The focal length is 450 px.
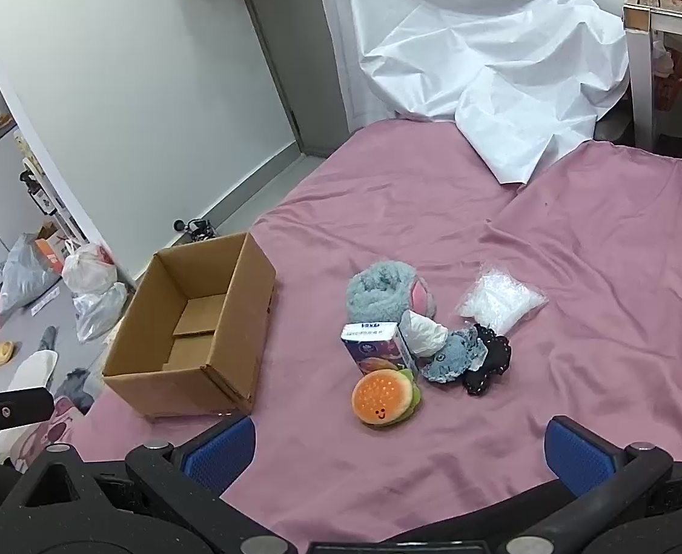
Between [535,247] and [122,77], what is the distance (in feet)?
4.54

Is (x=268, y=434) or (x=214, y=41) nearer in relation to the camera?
(x=268, y=434)

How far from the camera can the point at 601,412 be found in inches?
12.50

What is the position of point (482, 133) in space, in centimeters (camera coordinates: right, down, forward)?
(22.4, -23.7, 68.5)

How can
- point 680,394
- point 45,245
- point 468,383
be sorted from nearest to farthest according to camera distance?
point 680,394
point 468,383
point 45,245

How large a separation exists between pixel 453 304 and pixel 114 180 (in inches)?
51.41

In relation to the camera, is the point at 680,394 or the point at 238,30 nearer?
the point at 680,394

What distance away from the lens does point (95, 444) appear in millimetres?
501

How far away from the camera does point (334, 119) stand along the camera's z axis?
5.573ft

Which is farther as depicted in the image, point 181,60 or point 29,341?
point 29,341

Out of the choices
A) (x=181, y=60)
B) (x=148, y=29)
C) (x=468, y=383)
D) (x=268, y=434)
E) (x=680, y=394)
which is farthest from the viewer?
(x=181, y=60)

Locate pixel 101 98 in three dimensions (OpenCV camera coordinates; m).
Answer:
(-0.787, -0.580, 1.238)

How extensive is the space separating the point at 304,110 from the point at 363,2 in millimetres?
997

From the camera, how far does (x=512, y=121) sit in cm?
70.9

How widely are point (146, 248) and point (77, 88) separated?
2.066 ft

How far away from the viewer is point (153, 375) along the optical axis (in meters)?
0.42

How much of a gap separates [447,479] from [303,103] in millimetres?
1680

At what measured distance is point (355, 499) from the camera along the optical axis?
0.34m

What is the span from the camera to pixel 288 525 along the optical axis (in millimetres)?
344

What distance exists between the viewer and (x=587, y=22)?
0.61 meters

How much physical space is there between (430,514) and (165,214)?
58.42 inches

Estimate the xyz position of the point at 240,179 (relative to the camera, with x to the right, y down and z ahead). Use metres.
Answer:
(-0.407, -0.392, 1.766)

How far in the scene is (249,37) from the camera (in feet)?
5.17
